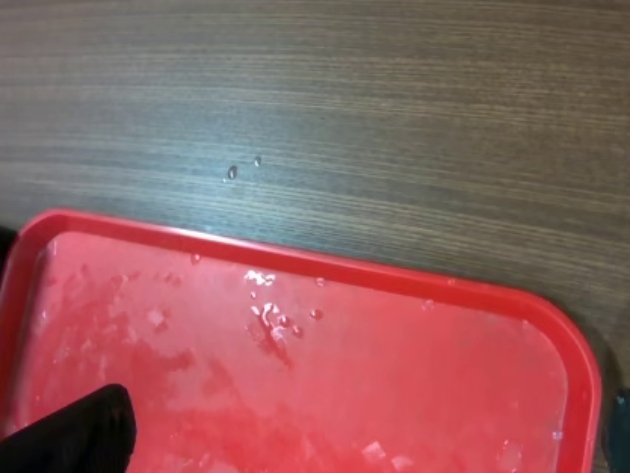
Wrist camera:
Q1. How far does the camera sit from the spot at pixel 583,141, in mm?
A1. 255

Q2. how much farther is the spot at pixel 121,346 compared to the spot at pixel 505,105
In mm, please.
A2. 78

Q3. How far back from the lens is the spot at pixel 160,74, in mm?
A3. 380

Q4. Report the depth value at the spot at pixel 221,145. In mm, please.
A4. 348

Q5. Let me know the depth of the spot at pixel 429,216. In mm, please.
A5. 283

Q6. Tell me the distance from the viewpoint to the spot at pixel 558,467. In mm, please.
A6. 237

